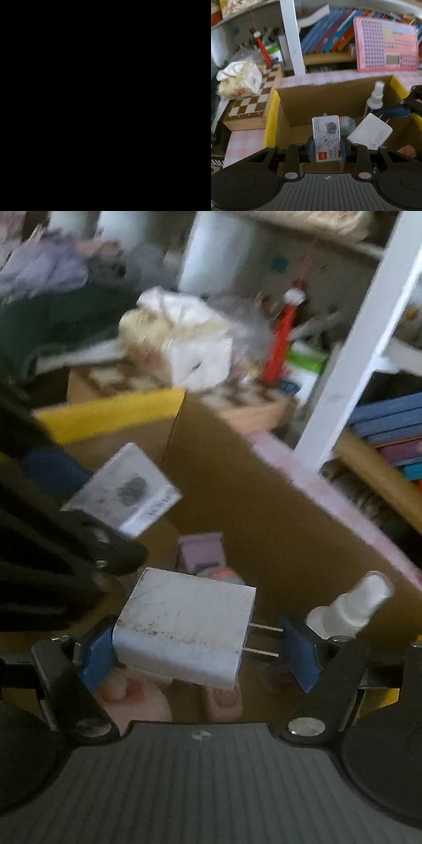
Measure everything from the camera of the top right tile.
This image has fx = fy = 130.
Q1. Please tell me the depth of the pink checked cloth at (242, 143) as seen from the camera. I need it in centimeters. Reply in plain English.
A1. The camera is separated from the pink checked cloth at (242, 143) by 26.2 centimetres.

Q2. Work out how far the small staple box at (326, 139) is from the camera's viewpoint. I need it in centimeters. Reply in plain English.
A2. From the lens, the small staple box at (326, 139) is about 13.6 centimetres away.

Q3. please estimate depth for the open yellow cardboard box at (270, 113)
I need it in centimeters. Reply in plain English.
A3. The open yellow cardboard box at (270, 113) appears at a camera distance of 17.4 centimetres.

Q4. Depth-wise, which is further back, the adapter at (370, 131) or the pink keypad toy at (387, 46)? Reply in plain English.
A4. Between the adapter at (370, 131) and the pink keypad toy at (387, 46), the more distant from the lens is the pink keypad toy.

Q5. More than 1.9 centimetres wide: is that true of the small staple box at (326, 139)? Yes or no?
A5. Yes.

